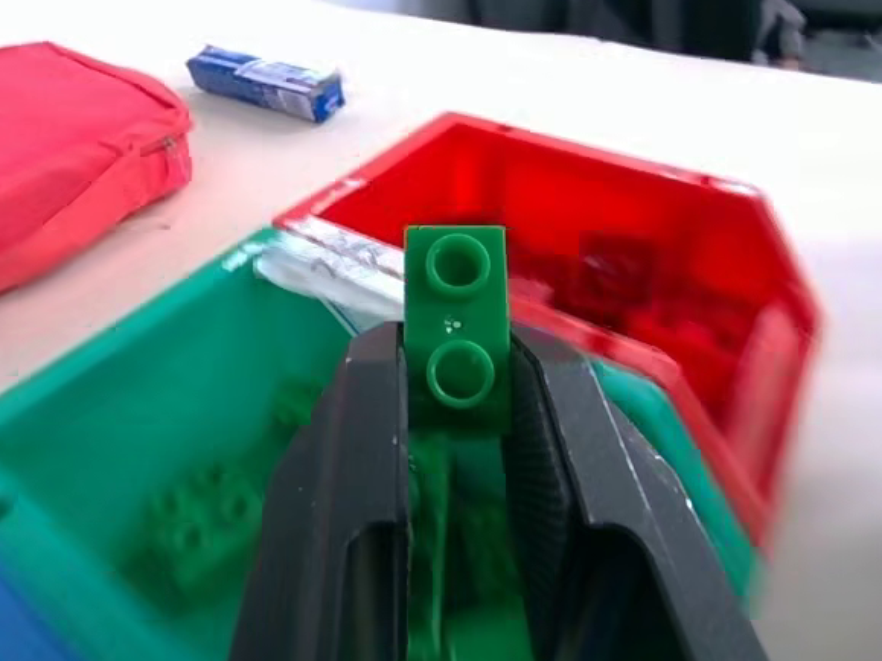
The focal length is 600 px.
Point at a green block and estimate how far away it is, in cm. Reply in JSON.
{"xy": [457, 309], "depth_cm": 9.0}
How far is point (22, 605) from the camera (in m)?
0.11
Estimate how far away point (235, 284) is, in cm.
19.9
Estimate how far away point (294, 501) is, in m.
0.06
